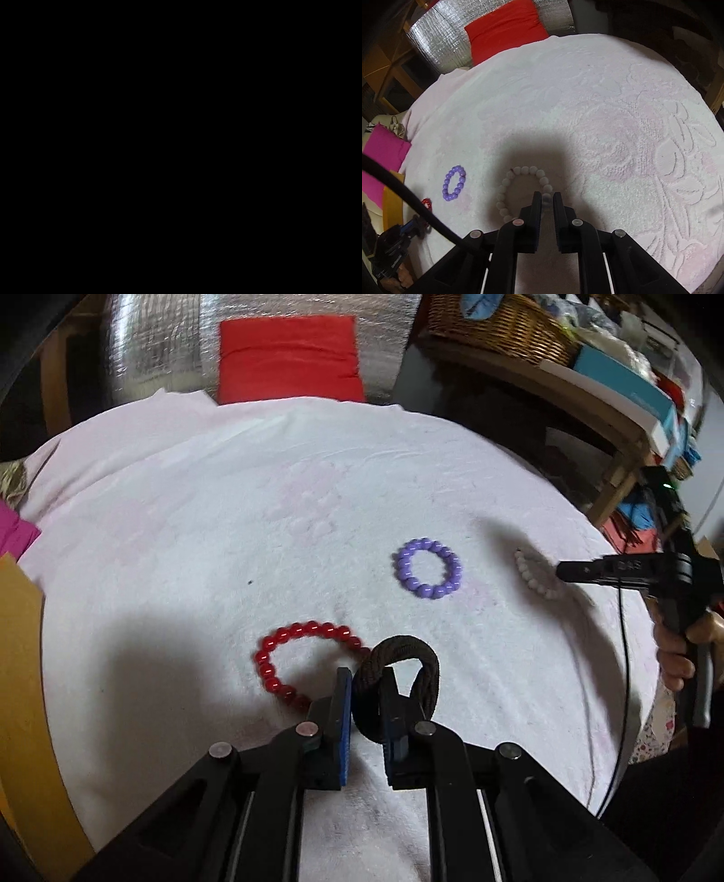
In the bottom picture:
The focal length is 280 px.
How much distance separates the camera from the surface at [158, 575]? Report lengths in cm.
Depth: 16.8 centimeters.

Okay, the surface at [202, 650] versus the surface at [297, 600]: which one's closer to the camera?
Looks like the surface at [202, 650].

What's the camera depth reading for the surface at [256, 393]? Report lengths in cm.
It's roughly 48.9 centimeters from the lens.

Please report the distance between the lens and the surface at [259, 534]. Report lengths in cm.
Around 20.6 centimeters.

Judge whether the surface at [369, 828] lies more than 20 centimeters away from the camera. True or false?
False.

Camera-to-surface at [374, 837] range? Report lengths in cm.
It's 10.1 centimeters away.

